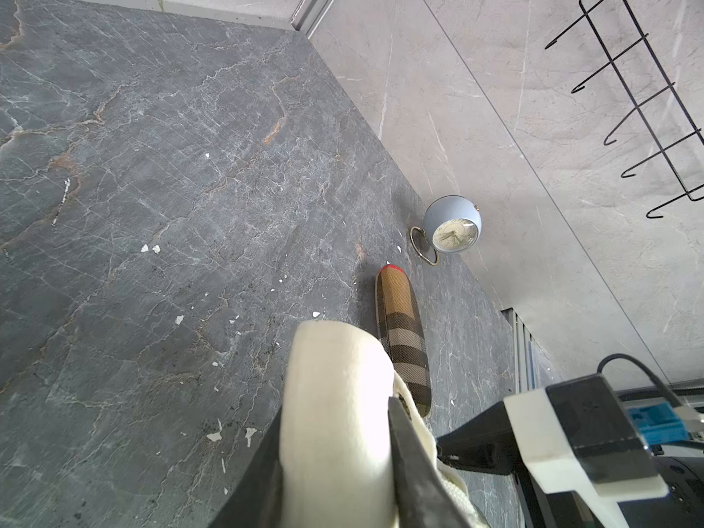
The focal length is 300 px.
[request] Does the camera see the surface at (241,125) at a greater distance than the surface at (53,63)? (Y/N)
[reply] Y.
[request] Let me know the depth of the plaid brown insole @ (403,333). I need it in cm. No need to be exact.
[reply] It's roughly 31 centimeters from the lens.
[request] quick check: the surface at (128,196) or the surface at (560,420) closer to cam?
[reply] That would be the surface at (560,420).
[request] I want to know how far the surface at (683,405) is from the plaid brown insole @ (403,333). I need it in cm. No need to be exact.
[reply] Roughly 20 centimeters.
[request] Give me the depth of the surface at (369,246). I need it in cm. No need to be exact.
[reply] Depth: 40 centimeters.
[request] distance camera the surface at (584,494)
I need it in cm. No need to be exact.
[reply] 14 centimeters or so.
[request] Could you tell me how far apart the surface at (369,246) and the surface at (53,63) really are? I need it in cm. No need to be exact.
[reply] Close to 34 centimeters.
